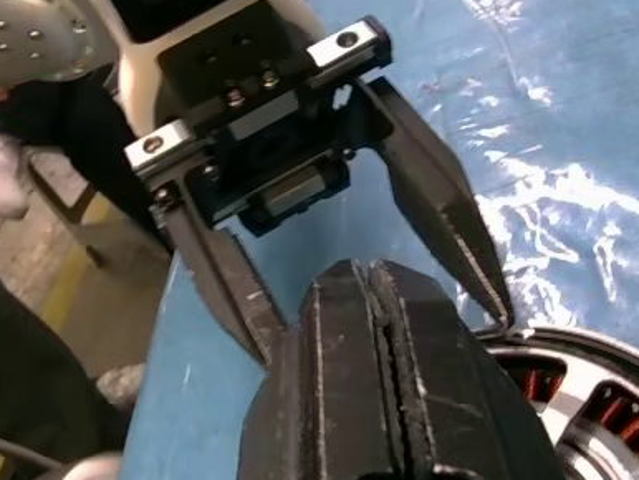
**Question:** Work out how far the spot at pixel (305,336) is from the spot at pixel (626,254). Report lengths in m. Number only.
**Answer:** 0.171

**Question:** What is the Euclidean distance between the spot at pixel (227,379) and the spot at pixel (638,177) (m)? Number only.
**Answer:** 0.163

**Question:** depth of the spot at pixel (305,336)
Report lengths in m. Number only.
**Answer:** 0.077

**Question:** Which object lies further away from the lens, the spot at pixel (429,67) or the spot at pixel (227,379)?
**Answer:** spot at pixel (429,67)

